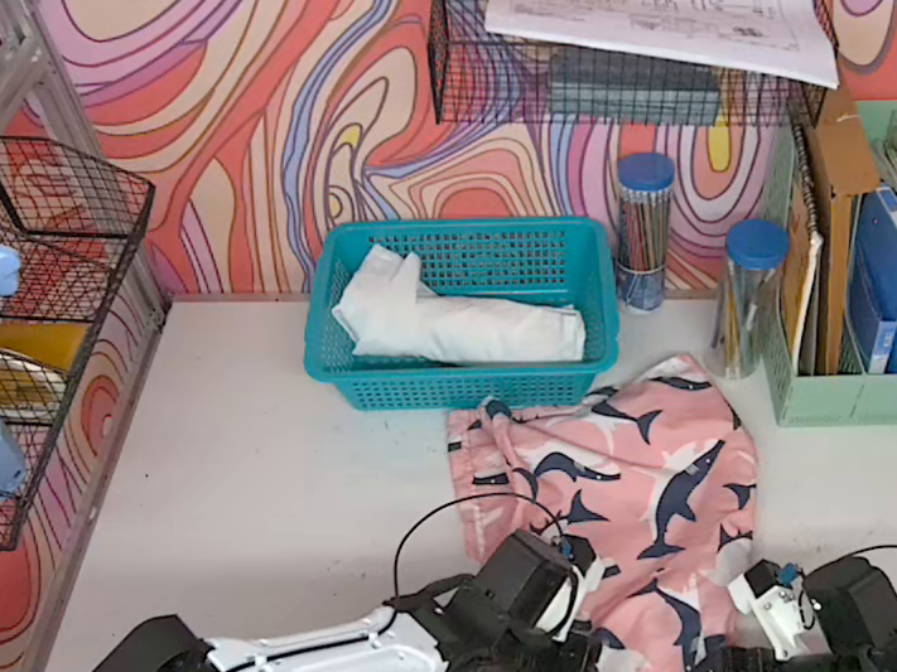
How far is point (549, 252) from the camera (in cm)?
119.7
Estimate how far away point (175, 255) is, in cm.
120.6
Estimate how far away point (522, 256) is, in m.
1.207
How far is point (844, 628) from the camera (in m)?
0.717
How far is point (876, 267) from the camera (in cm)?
102.8
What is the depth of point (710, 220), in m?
1.183
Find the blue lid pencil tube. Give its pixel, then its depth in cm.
(642, 217), 110.9 cm
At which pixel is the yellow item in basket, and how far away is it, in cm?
(24, 370), 71.9 cm
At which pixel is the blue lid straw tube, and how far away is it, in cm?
(757, 255), 98.0 cm
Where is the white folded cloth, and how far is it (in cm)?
(386, 309), 111.7 cm
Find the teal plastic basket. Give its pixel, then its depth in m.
(406, 312), 1.121 m
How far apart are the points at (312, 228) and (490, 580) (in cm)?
64.6
